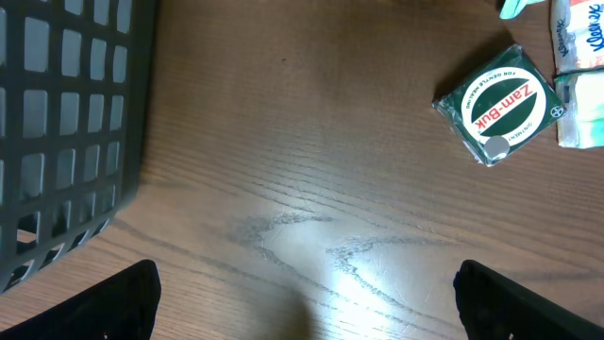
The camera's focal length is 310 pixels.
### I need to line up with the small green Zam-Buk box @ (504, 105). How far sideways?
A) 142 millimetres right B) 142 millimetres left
A)

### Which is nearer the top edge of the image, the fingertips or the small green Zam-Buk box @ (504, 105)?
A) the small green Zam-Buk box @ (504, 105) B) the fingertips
A)

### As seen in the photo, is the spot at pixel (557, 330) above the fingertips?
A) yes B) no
B)

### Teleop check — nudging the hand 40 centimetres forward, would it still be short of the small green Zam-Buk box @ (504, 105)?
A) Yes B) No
B)

